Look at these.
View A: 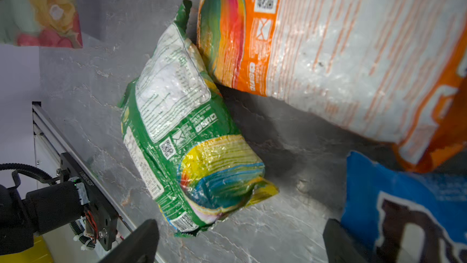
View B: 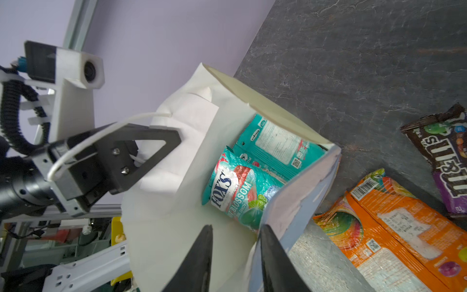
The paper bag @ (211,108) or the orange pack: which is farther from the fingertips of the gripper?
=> The orange pack.
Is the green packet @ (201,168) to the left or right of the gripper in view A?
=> Left.
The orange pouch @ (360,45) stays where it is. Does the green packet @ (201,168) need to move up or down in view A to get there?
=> Up.
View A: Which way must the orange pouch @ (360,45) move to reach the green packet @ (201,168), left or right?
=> Left.
